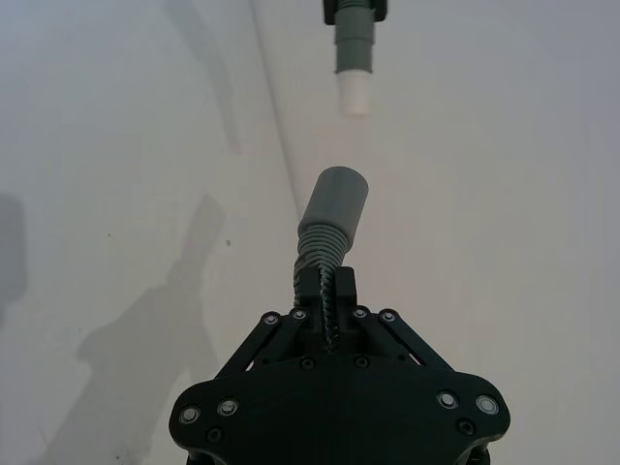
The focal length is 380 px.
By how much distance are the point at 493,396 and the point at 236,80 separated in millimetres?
368

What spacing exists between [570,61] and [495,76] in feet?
0.255

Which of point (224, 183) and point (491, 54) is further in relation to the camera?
point (491, 54)

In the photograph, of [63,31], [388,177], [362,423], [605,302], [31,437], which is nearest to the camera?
[362,423]

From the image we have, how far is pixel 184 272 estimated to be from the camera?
253mm

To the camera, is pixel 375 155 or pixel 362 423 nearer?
pixel 362 423

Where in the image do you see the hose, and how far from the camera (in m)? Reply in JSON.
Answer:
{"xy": [320, 253], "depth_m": 0.167}

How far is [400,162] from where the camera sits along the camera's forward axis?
1.587 feet

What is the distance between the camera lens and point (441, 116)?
1.509 ft

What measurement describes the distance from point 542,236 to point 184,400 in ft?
1.364

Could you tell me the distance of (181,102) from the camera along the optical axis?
0.312 metres

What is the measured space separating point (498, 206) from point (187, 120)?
339mm

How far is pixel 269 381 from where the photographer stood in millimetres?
111

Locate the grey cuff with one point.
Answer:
[334,201]

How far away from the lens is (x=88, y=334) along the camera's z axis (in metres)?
0.194

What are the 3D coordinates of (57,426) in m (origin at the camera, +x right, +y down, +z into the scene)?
(-0.116, 0.090, 0.175)

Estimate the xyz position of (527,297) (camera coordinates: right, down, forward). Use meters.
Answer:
(0.236, 0.070, 0.406)

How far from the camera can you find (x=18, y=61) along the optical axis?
21.8 centimetres

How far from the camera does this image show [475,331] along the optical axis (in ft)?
1.393
